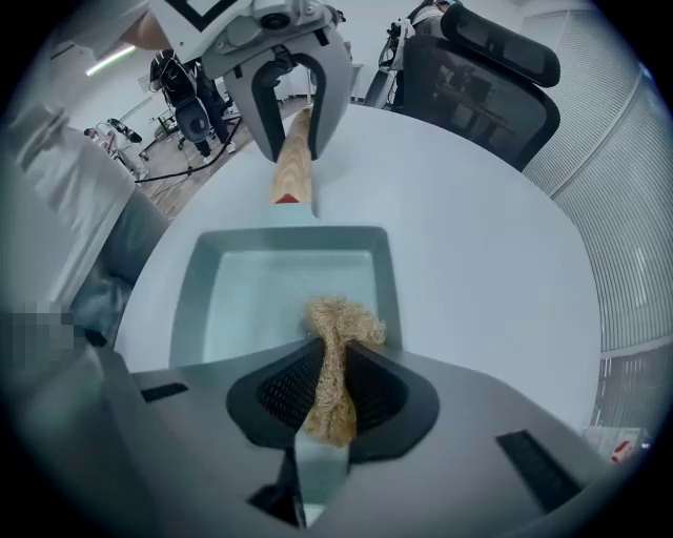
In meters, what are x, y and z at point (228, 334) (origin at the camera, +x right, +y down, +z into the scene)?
(-0.091, 0.058, 0.111)

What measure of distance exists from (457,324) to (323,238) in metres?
0.140

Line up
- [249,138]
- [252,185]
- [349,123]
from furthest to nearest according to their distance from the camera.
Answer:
[249,138] > [349,123] > [252,185]

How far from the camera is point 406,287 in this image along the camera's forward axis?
0.131 metres

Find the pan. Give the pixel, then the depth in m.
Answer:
(279, 295), 0.125 m

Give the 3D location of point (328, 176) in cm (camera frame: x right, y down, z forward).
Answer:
(-1.2, -11.2, 18.4)

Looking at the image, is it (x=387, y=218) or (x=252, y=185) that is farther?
(x=252, y=185)

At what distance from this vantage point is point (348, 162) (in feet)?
0.643

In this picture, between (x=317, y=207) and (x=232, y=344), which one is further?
(x=317, y=207)

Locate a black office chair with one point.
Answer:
(480, 73)

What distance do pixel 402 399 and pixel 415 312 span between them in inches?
3.28

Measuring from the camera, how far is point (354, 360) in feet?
0.300

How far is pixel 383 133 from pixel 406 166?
0.107 meters

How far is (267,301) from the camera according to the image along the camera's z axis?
123mm

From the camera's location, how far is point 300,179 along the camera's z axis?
11.1cm

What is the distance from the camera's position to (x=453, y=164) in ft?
0.689

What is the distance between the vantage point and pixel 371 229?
0.414ft

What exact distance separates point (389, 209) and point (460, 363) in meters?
0.163

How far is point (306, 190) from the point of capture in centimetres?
11.4
